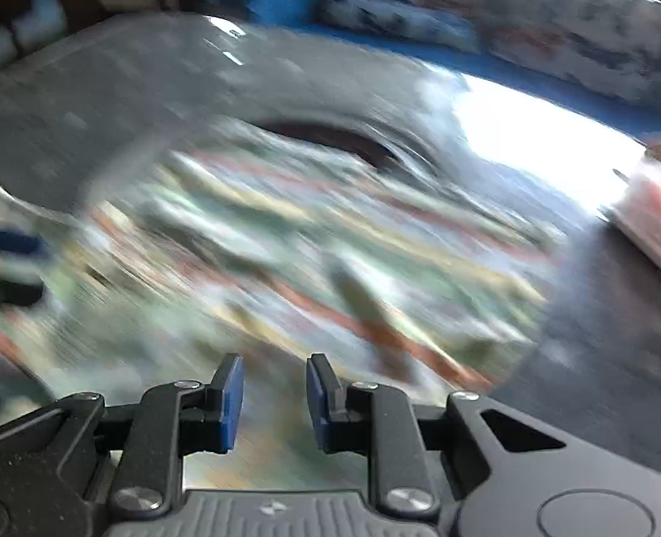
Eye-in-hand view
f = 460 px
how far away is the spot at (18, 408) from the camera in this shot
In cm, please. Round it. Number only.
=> 22
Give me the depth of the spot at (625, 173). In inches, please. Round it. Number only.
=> 17
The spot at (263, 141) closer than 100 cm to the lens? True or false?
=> true
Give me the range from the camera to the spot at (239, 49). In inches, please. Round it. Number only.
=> 24
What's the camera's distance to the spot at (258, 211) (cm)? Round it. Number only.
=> 36
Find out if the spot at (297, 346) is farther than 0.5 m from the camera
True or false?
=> false
